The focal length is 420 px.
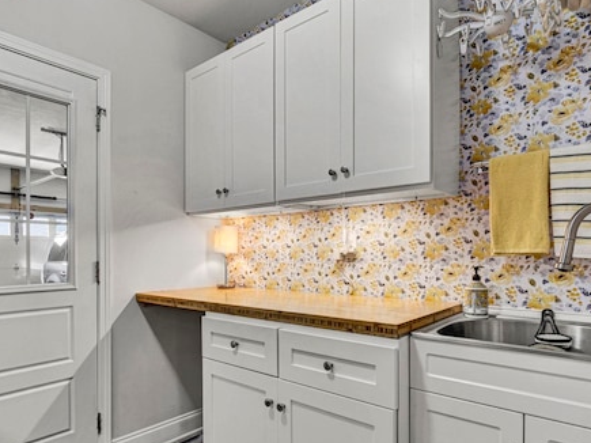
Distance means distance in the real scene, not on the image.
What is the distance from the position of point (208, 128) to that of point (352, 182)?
1094mm

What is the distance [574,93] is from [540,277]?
0.74m

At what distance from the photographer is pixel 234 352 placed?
1.80 metres

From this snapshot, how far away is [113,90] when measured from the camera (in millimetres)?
2342

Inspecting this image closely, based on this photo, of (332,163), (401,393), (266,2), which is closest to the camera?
(401,393)

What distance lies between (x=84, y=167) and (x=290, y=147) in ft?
3.55

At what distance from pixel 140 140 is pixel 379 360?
186 centimetres

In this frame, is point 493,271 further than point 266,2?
No

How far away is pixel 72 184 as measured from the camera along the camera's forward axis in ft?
7.00

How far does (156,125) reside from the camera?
2.55m

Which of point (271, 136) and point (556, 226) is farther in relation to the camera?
point (271, 136)

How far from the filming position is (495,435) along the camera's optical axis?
1.23m

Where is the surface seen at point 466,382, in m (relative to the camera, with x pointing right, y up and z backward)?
(0.54, -0.51, -1.29)

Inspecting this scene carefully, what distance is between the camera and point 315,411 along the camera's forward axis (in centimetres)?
152

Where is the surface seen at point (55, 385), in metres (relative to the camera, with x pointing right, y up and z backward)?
(-1.20, -0.82, -2.01)

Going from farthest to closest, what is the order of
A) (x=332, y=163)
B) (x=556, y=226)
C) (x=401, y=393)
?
(x=332, y=163), (x=556, y=226), (x=401, y=393)

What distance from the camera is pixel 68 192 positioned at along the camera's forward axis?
2121 mm

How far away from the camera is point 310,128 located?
79.8 inches

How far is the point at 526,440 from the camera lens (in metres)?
1.18

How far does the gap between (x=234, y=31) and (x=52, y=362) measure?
230 cm

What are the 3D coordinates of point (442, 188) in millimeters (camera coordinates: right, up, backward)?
(610, 135, -1748)

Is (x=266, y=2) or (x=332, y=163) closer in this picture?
(x=332, y=163)

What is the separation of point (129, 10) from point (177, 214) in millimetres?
1187
